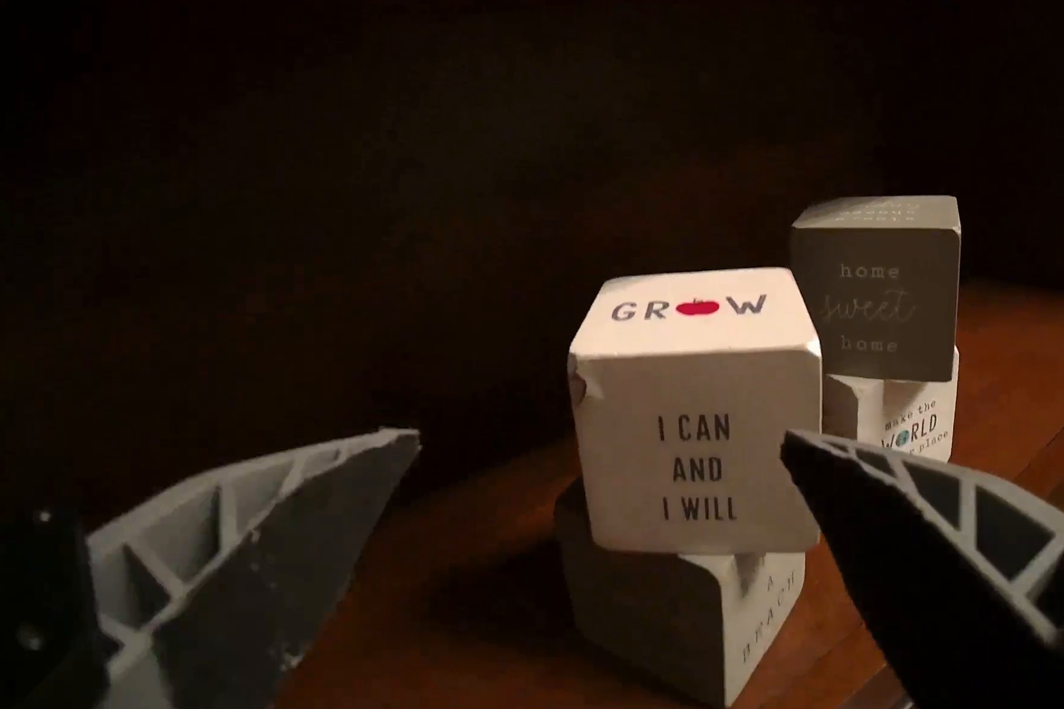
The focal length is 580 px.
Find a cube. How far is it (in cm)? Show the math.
Pixel: (696, 369)
Edges: (573, 418), (820, 408)
Size in pixels = √((820 − 573)² + (418 − 408)²) = 247 px
Physical size ≈ 7.2 cm
Depth = focal length × physical size ÷ size in pixels = 580 × 7.2 ÷ 247 = 16.9 cm
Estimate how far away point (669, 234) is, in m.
0.485
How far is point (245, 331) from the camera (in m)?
0.336
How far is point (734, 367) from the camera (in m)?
0.164
